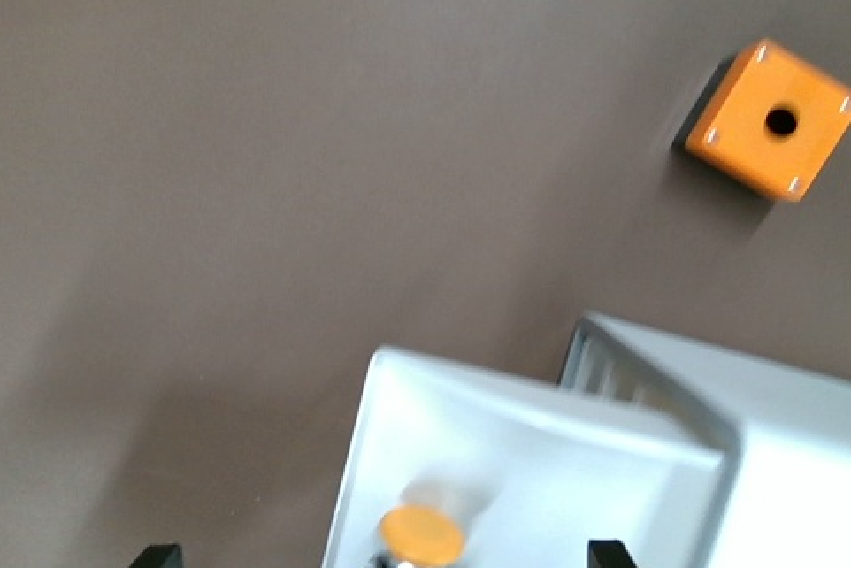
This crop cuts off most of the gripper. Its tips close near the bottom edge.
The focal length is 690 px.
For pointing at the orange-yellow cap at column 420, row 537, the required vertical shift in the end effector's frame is down.
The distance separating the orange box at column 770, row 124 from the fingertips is 15.7 in.
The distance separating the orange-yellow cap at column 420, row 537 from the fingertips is 5.6 in.
